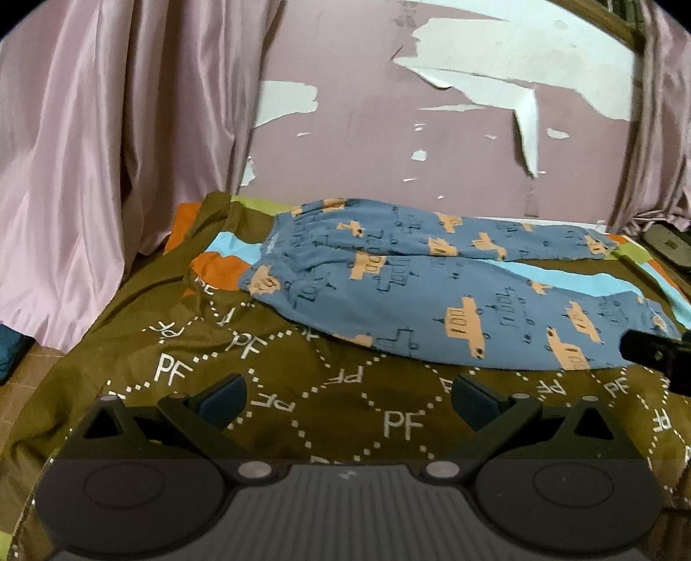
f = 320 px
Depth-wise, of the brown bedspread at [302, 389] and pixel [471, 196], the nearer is the brown bedspread at [302, 389].
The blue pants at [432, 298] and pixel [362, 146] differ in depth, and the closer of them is the blue pants at [432, 298].
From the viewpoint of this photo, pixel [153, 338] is 10.3 inches away.
